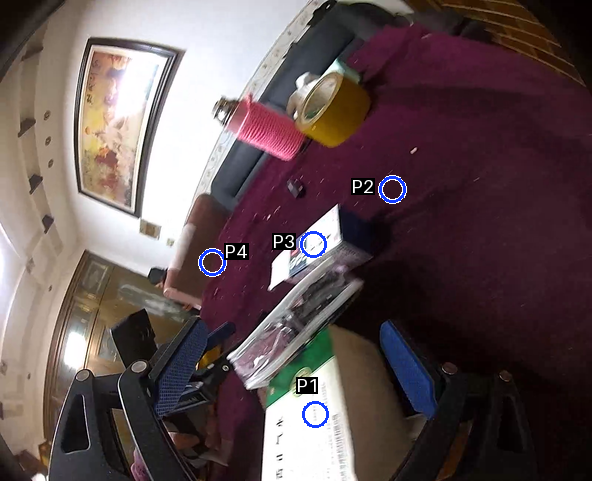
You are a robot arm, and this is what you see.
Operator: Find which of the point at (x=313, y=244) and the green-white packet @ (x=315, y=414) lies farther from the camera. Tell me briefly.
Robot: The point at (x=313, y=244) is the farther one.
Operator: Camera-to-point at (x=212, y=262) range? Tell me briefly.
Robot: About 81.4 centimetres.
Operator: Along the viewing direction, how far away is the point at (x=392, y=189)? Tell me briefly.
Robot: Depth: 17.0 centimetres.
